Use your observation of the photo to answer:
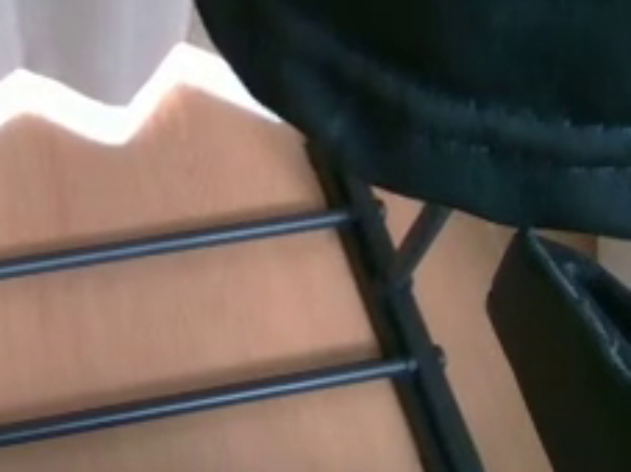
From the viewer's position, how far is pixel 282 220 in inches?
37.74

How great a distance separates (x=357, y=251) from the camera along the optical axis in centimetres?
96.2

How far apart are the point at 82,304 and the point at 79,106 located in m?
0.24

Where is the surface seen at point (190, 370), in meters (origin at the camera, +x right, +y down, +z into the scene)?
(-0.117, 0.127, 0.852)

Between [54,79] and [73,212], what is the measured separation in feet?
0.50

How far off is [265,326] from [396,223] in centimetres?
19.5

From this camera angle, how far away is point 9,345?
0.82m

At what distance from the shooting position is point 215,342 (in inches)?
34.45

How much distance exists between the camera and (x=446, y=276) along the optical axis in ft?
3.21

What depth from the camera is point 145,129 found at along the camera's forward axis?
101.4cm

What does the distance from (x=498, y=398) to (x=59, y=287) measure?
43.3 centimetres

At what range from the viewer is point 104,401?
81.5 cm

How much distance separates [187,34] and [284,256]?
0.27 m

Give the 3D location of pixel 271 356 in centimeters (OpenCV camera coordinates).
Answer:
(-4.3, 11.6, 87.9)

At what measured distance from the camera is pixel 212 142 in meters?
1.02

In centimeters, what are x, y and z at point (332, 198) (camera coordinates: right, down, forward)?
(1.4, -3.8, 99.8)

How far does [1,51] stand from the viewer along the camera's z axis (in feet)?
3.01

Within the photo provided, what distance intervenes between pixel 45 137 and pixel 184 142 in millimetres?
154
